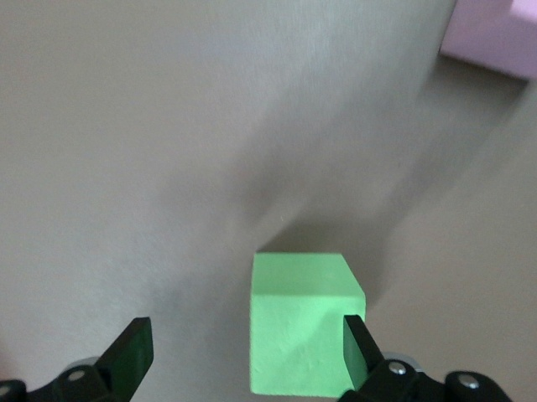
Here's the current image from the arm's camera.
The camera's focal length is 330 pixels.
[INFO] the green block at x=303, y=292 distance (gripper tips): 31 millimeters.
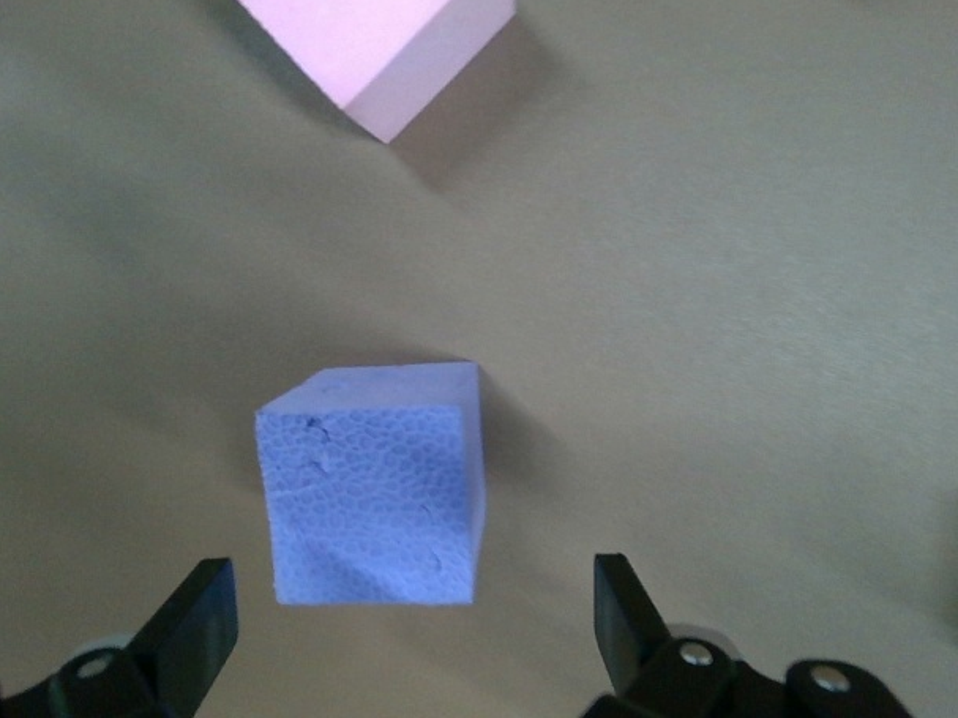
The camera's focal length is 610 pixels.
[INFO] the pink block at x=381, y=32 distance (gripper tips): 137 millimeters.
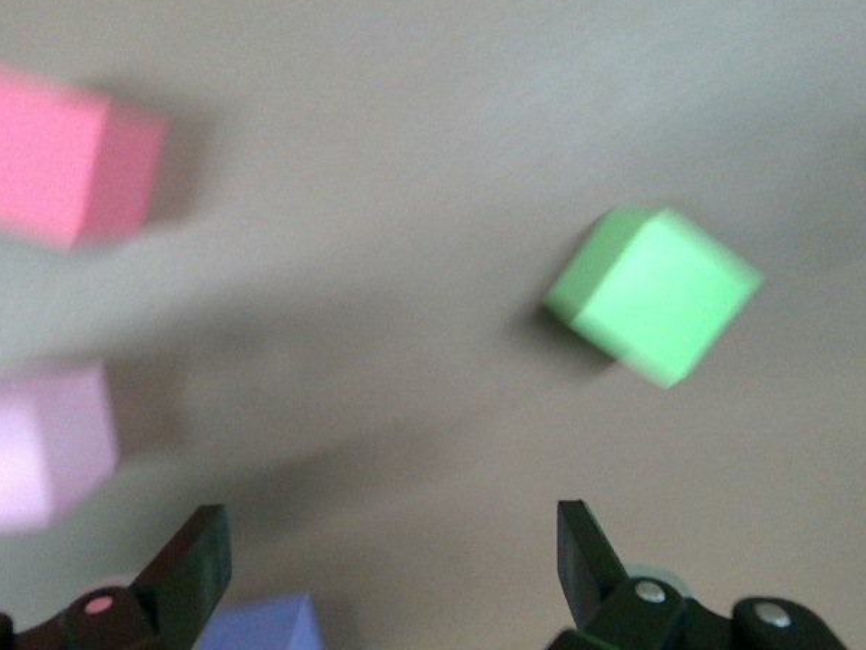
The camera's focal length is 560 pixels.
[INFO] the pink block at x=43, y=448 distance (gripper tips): 211 millimeters.
